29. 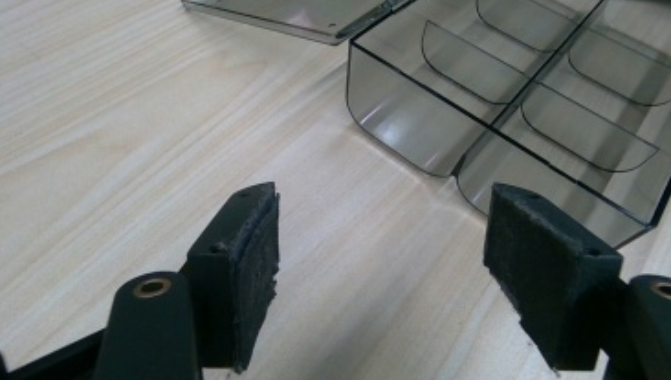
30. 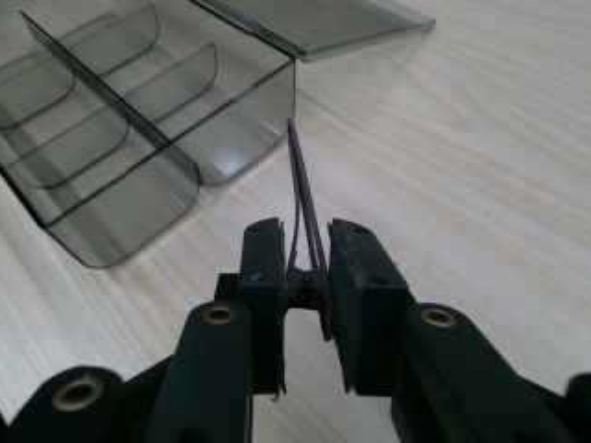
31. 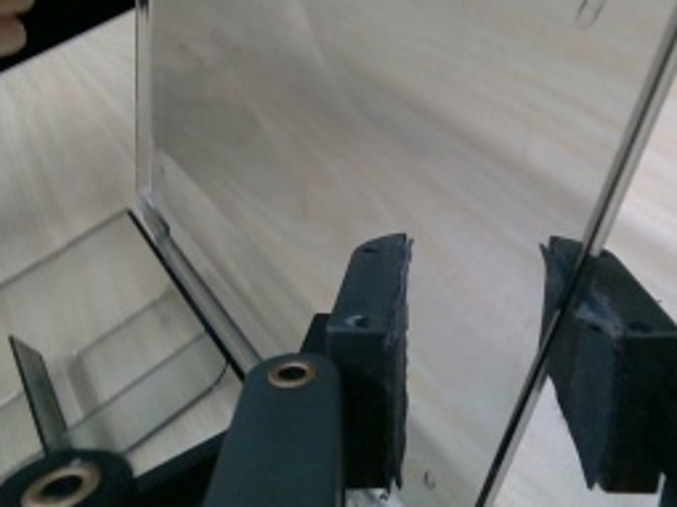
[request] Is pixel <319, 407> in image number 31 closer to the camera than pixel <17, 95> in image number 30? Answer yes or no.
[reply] Yes.
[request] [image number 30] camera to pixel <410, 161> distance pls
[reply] 202 millimeters.
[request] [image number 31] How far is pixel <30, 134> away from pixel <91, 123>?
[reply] 45 millimeters.
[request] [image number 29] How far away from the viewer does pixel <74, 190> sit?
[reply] 167 millimeters.
